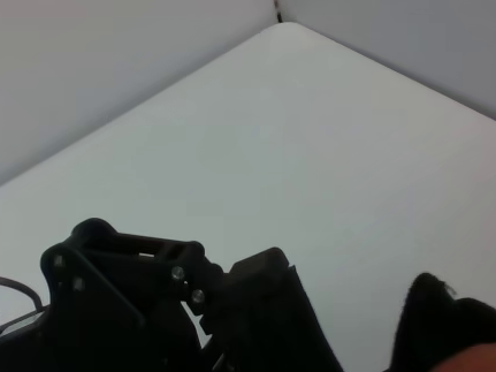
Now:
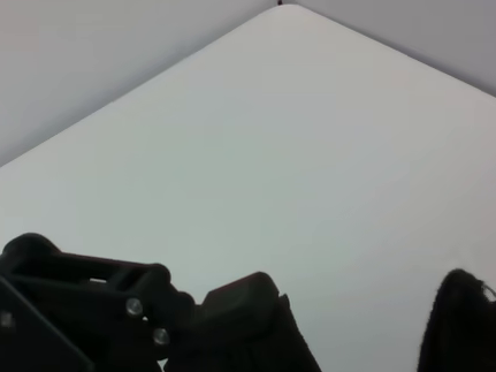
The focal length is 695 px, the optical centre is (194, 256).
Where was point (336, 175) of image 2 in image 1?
[333, 179]
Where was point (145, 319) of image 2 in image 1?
[186, 283]
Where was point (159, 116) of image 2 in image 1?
[170, 126]
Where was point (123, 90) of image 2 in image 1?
[136, 102]
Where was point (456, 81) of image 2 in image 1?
[441, 94]
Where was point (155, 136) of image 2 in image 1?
[167, 144]
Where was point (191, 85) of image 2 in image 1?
[199, 98]
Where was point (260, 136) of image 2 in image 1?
[264, 144]
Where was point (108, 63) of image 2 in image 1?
[122, 78]
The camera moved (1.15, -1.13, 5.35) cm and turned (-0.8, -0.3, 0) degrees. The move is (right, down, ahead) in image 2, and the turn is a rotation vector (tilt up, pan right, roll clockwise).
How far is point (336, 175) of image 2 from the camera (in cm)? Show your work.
Match in image 1: (333, 179)
Lens distortion: small
Corrected for the turn = (333, 179) rotated by (0.8, 0.3, 0) degrees = (337, 169)
Disparity in y = 169 - 175 = -6 px, too small to triangulate
Depth: about 51.7 cm
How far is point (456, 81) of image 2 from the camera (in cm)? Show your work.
Match in image 1: (441, 94)
Lens distortion: small
Corrected for the turn = (441, 94) rotated by (0.8, 0.3, 0) degrees = (446, 83)
Disparity in x = 446 - 456 = -10 px
Pixels from centre = 446 - 194 = 252 px
Depth = (focal length * move right - pixels from centre * move ahead) / disparity = (695 * 1.15 - 252 * 5.35) / (-10) = (799.25 - 1348.2) / (-10) = -548.95 / (-10) = 54.9 cm
